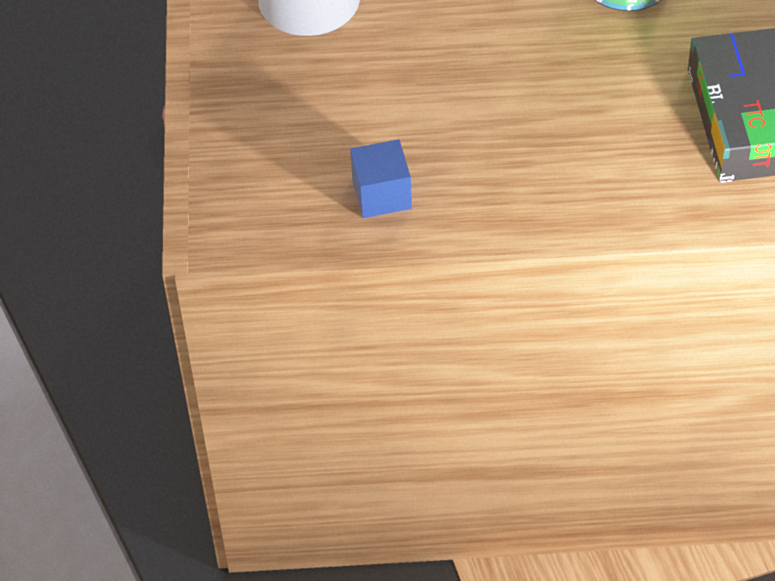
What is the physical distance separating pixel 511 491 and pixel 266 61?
312 millimetres

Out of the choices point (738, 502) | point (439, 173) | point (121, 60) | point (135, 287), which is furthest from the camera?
point (121, 60)

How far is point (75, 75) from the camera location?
1694 millimetres

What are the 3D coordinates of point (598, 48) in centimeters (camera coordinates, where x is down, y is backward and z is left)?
(-13.9, -125.9, -12.1)

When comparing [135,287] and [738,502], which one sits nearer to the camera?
[738,502]

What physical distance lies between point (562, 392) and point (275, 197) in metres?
0.211

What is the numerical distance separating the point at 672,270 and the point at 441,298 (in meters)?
0.126

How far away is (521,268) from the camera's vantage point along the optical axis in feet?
3.858

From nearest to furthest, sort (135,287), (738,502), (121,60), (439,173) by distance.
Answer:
(439,173), (738,502), (135,287), (121,60)

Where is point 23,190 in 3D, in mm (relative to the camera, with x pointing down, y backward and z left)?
(-75, -1627, 271)

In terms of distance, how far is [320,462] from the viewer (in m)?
1.324

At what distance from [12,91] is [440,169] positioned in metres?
0.580

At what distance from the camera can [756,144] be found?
1175mm

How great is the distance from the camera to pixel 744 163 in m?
1.185

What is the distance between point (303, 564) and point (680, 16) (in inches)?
17.04

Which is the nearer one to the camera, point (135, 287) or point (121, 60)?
point (135, 287)

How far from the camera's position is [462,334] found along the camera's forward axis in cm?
122.3

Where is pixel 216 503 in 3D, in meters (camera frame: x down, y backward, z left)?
(0.132, -1.356, 0.106)

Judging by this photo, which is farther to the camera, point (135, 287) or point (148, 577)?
point (135, 287)

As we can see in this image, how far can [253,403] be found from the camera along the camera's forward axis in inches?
49.92

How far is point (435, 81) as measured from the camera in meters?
1.248

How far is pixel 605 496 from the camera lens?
1372 mm

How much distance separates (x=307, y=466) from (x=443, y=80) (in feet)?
0.829
